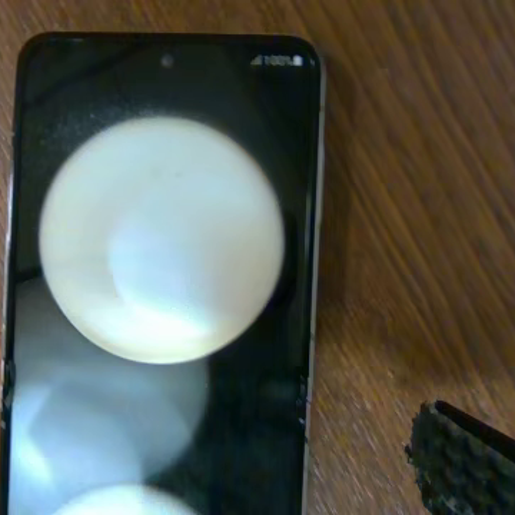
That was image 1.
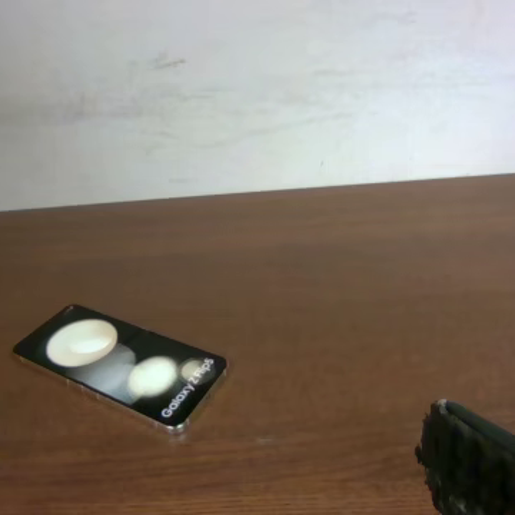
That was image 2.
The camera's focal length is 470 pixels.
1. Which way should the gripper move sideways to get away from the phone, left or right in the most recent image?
Right
